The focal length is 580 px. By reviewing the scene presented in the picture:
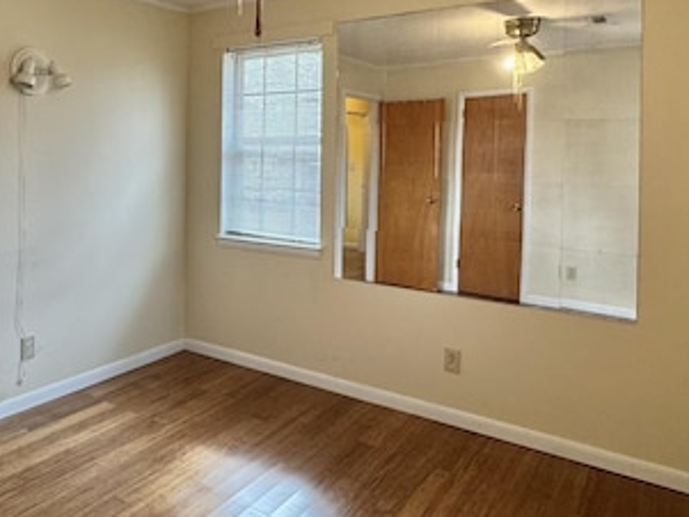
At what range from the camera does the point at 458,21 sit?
3.03m

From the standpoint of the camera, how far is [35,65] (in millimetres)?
2738

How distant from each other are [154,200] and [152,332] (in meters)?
0.91

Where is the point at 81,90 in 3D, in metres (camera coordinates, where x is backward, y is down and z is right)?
(-3.15, -1.00, -1.57)

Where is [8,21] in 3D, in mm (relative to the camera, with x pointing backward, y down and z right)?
(-2673, -1239, -1774)

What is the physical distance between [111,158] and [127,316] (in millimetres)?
1038

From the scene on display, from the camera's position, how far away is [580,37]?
9.19 ft

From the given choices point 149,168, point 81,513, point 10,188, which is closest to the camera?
point 81,513

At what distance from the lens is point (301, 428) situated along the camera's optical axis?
3.22 metres

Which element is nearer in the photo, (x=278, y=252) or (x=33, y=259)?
(x=33, y=259)

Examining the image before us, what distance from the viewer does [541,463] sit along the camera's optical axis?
3.06 m

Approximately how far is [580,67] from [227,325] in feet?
8.67

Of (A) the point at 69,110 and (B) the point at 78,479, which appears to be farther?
(A) the point at 69,110

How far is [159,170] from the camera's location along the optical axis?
3809 mm

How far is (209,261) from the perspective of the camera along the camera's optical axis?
4.05 metres

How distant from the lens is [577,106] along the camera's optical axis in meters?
2.85

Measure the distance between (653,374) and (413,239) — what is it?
123 centimetres

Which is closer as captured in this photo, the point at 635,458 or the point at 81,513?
the point at 81,513

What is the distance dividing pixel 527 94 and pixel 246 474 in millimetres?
2226

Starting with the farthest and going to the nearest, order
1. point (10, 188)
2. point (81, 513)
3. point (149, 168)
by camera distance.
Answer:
point (149, 168), point (10, 188), point (81, 513)

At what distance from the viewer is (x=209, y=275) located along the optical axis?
4.06 meters

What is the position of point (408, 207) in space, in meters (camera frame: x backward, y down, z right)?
(-3.40, -0.32, 0.34)

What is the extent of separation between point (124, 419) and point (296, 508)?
114 centimetres
